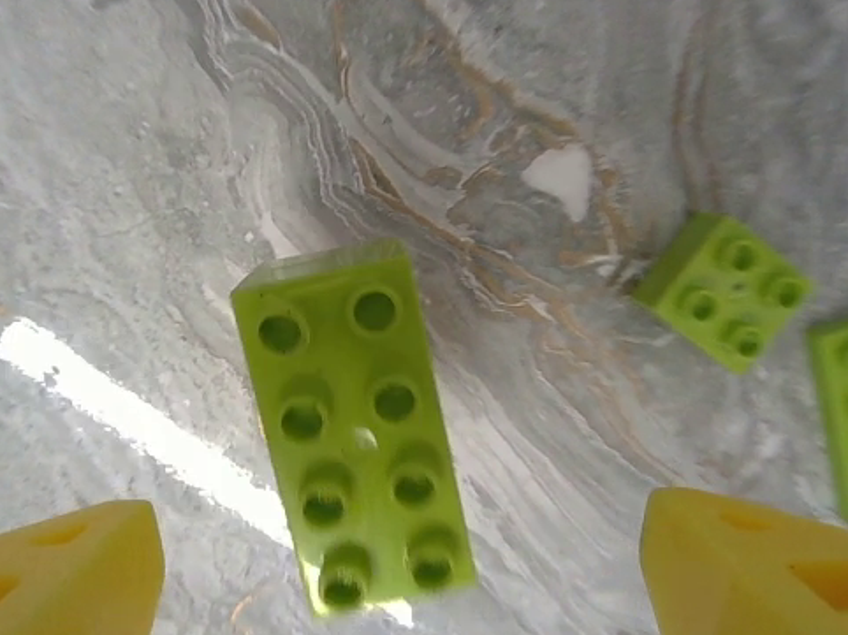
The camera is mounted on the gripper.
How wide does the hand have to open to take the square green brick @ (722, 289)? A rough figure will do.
4 cm

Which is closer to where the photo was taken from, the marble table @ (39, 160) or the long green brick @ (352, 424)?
The long green brick

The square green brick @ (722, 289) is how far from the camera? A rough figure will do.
18 cm

